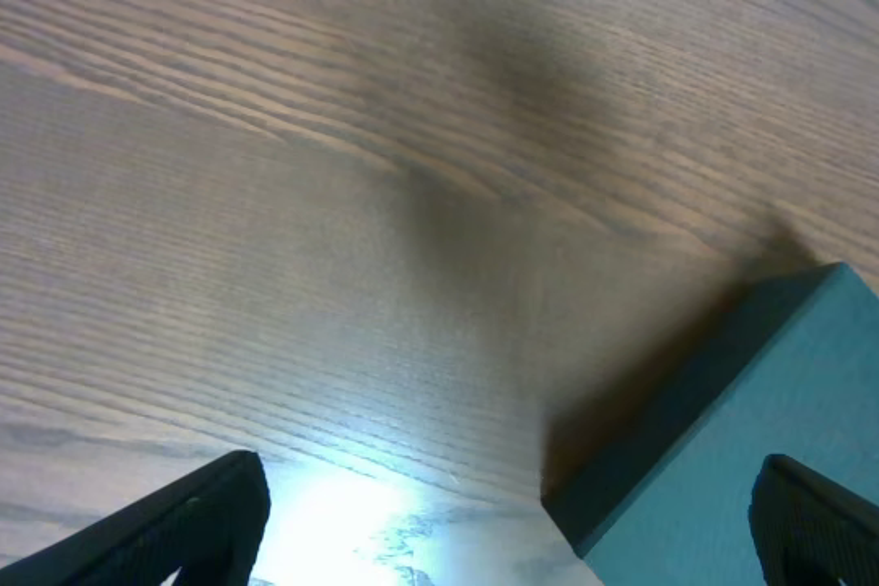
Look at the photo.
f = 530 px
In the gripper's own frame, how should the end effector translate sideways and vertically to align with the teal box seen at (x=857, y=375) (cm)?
19.8 to the right; 9.8 down

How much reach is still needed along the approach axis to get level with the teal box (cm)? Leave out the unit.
17.5

